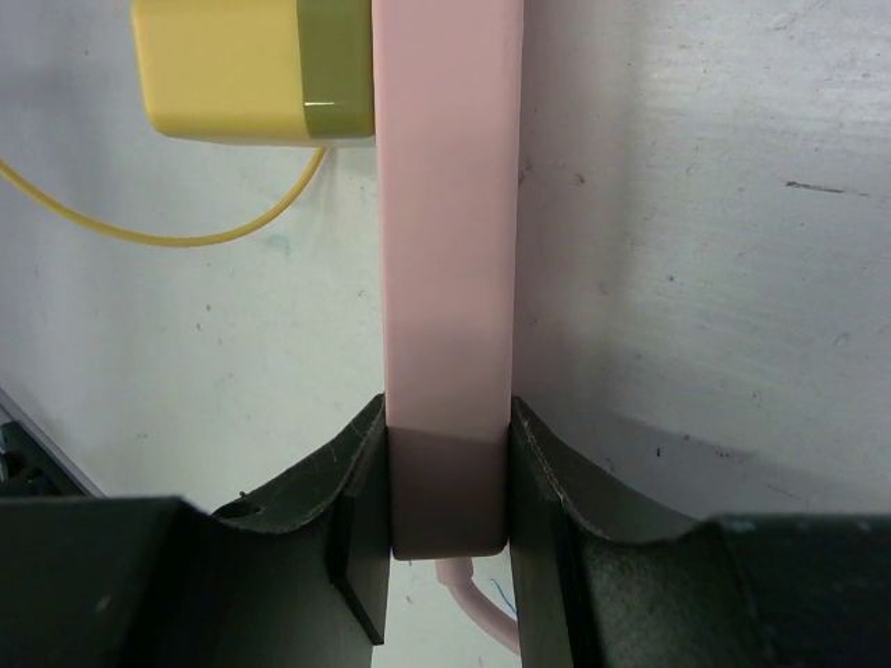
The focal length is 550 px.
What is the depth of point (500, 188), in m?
0.102
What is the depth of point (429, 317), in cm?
10.8
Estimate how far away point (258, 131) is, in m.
0.105
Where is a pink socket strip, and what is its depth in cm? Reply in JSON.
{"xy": [447, 54], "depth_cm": 9.5}
